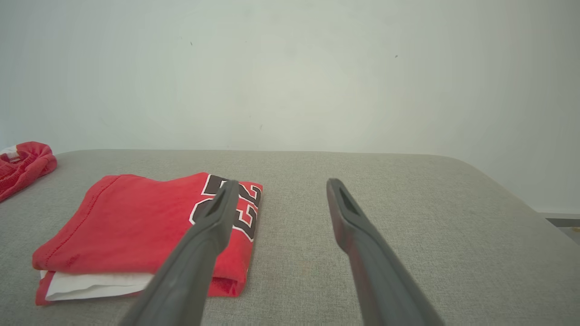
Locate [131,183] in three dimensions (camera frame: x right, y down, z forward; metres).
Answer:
(-0.190, 0.027, 0.267)

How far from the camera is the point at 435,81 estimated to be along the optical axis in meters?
0.56

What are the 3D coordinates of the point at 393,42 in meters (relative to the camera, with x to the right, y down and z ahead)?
(0.256, -0.290, 0.532)

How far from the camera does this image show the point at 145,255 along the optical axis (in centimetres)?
19.1

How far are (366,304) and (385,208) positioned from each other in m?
0.25

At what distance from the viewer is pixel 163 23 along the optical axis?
579 mm

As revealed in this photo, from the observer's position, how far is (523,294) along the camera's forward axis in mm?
184

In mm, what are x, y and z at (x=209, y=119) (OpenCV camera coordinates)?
(-243, -130, 683)

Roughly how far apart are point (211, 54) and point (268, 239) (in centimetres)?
55.0

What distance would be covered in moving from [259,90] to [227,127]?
154 millimetres

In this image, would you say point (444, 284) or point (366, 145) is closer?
point (444, 284)

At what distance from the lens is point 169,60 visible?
0.62 m

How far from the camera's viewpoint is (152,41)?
0.60 meters

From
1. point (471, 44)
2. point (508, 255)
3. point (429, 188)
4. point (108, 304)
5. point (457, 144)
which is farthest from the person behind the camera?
point (457, 144)

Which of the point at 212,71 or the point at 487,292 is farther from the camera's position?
the point at 212,71

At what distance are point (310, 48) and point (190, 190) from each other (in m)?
0.48

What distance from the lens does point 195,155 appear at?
447 mm

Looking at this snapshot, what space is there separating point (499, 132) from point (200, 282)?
31.95 inches

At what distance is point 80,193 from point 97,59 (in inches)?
21.48

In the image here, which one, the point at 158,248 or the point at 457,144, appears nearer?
the point at 158,248

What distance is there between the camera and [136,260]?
18.9cm

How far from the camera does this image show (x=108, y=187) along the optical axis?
257 millimetres

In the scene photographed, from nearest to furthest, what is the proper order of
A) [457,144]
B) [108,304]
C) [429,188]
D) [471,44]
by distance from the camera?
[108,304], [429,188], [471,44], [457,144]
